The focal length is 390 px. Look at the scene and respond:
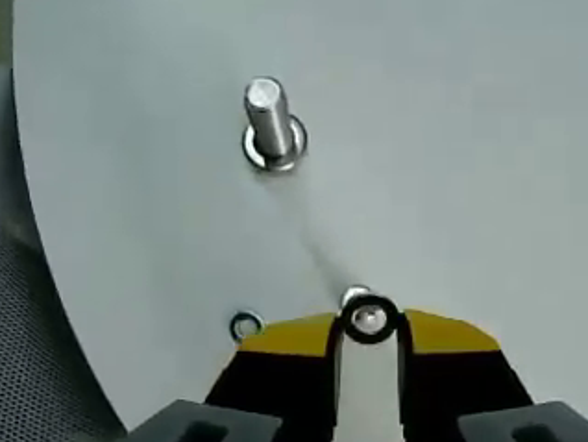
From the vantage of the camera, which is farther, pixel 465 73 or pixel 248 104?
pixel 465 73

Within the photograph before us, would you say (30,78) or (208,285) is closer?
(208,285)

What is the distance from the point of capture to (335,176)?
22.3 cm

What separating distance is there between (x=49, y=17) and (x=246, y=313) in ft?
1.041

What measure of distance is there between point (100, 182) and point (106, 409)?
145mm

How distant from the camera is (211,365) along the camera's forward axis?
205mm

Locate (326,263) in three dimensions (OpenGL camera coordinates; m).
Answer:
(0.017, -0.023, -0.213)

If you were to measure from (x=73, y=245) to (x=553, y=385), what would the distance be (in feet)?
1.008

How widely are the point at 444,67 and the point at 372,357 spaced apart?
0.626 feet

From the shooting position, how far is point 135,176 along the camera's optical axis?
23.3 centimetres

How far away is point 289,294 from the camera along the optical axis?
0.691ft

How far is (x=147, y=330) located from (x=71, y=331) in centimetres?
6.3

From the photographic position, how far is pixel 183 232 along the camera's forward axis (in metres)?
0.223

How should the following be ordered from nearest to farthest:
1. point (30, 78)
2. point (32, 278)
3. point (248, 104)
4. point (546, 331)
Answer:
point (248, 104)
point (546, 331)
point (32, 278)
point (30, 78)

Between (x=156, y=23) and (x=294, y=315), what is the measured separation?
0.233m

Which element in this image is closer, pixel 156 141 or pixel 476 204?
pixel 476 204

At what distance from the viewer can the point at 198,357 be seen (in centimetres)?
20.6

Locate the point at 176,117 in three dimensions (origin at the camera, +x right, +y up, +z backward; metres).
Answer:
(-0.078, 0.064, -0.240)

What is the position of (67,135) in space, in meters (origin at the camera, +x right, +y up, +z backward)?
(-0.166, 0.052, -0.245)

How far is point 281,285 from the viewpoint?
0.696 feet

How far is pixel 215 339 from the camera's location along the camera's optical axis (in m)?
0.208

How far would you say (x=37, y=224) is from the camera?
23.2 centimetres

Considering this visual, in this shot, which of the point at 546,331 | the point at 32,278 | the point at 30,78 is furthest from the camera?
the point at 30,78
